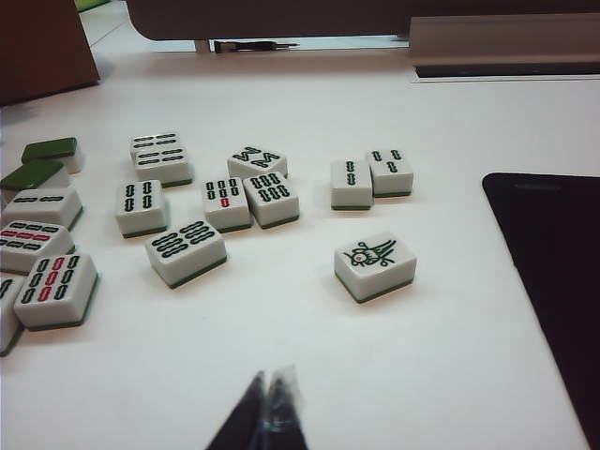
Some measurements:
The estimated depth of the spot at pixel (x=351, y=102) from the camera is 51.9 cm.
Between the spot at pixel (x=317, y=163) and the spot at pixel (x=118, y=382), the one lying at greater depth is the spot at pixel (x=317, y=163).
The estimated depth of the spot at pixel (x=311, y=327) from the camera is 25.3 cm.
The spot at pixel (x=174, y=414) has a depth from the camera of 21.4 cm.
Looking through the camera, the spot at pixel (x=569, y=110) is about 48.4 cm away.
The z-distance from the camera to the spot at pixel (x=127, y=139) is 45.8 cm.
